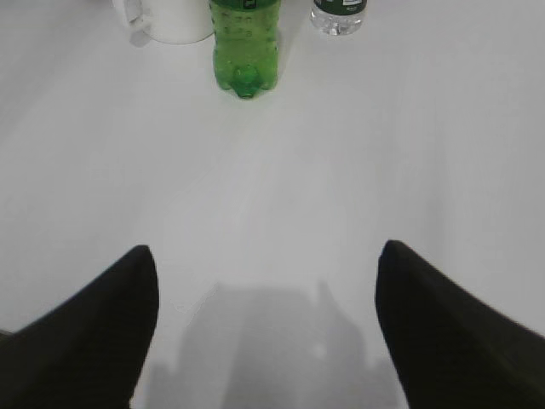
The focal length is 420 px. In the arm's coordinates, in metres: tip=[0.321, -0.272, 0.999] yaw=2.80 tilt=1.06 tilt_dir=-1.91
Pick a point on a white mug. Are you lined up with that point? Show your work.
White mug: pixel (173, 21)
Going straight down, the gripper lands at: (268, 392)
Gap right in the image ~ -0.087 m
Gap up in the image ~ 0.318 m
Image right, in the arm's axes = (cos(yaw), sin(yaw)) = (cos(2.80), sin(2.80)) = (-0.942, 0.335)
Image up, in the arm's axes = (-sin(yaw), cos(yaw)) = (-0.335, -0.942)
Move = gap right * image right + gap up * image up = -0.087 * (-0.942, 0.335) + 0.318 * (-0.335, -0.942) = (-0.025, -0.329) m
Target = tip + move = (0.321, -0.272) + (-0.025, -0.329) = (0.296, -0.601) m
Distance to move = sqrt((-0.025)**2 + (-0.329)**2) = 0.330 m
Lined up (within 0.02 m)? 0.330 >= 0.02, so no
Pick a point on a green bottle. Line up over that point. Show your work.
Green bottle: pixel (244, 23)
Going straight down, the gripper lands at: (268, 392)
Gap right in the image ~ -0.015 m
Gap up in the image ~ 0.245 m
Image right, in the arm's axes = (cos(yaw), sin(yaw)) = (cos(2.80), sin(2.80)) = (-0.942, 0.335)
Image up, in the arm's axes = (-sin(yaw), cos(yaw)) = (-0.335, -0.942)
Move = gap right * image right + gap up * image up = -0.015 * (-0.942, 0.335) + 0.245 * (-0.335, -0.942) = (-0.068, -0.236) m
Target = tip + move = (0.321, -0.272) + (-0.068, -0.236) = (0.253, -0.508) m
Distance to move = sqrt((-0.068)**2 + (-0.236)**2) = 0.246 m
Lined up before the move (within 0.02 m)? 0.246 >= 0.02, so no
